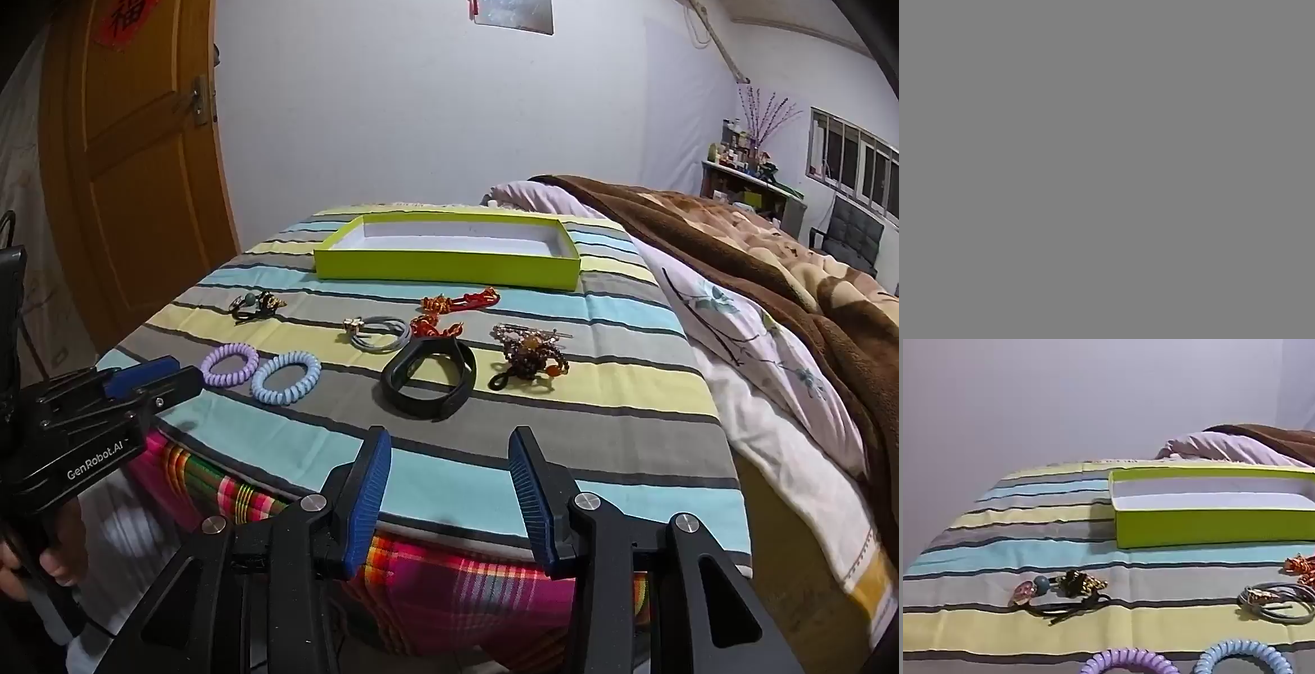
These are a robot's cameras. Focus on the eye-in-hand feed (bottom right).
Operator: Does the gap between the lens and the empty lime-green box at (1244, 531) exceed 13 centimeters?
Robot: Yes
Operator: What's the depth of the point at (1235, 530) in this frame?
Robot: The z-distance from the camera to the point at (1235, 530) is 31.2 centimeters.
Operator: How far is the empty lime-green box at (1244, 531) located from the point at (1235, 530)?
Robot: The empty lime-green box at (1244, 531) and the point at (1235, 530) are 0.9 centimeters apart.
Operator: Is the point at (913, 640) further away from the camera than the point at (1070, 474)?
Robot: No
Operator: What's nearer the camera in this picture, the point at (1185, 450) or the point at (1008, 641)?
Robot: The nearer to the camera, of the point at (1185, 450) and the point at (1008, 641), is the point at (1008, 641).
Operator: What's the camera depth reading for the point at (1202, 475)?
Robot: The distance from the camera to the point at (1202, 475) is 45.2 centimeters.
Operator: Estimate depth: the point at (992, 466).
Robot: The distance from the camera to the point at (992, 466) is 136.8 centimeters.
